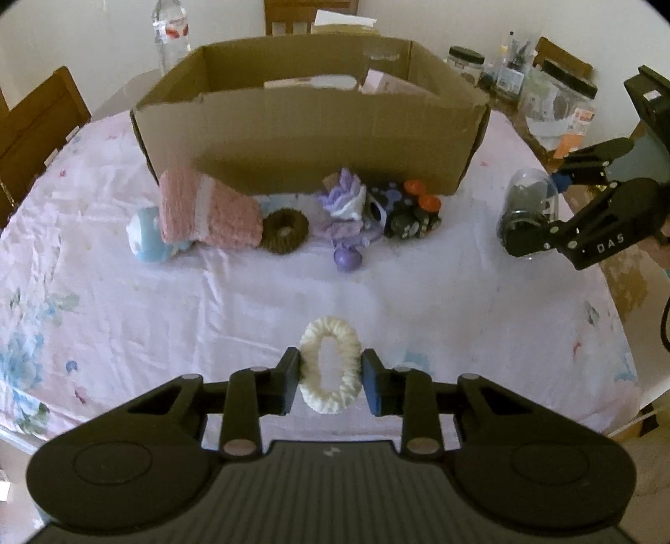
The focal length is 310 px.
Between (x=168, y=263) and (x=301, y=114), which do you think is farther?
(x=168, y=263)

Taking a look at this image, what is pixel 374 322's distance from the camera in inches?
8.30

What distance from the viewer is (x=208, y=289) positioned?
0.718ft

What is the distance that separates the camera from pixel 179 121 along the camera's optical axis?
19.7 centimetres

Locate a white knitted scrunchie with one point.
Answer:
[347, 376]

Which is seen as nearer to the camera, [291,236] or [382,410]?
[382,410]

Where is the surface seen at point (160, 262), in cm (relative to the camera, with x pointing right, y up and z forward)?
(-14.1, 1.6, 23.1)

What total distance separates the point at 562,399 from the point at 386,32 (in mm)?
1438

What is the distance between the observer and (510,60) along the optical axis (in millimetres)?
414

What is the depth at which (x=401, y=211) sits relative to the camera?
0.235 metres

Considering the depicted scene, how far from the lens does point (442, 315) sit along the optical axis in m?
0.215

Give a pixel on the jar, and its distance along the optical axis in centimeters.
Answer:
[527,209], 20.6 centimeters

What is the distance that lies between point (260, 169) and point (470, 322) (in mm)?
209

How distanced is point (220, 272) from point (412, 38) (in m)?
1.404

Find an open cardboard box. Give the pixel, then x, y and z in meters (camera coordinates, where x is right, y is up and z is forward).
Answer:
(314,138), at (-0.013, 0.111, 0.224)

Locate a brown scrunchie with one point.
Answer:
(285, 230)

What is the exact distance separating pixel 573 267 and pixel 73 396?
0.455 m

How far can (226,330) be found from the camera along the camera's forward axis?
20.2 cm

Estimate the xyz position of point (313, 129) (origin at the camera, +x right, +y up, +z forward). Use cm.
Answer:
(-1.4, 11.5, 21.7)

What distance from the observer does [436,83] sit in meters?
0.283

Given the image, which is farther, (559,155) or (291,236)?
(559,155)
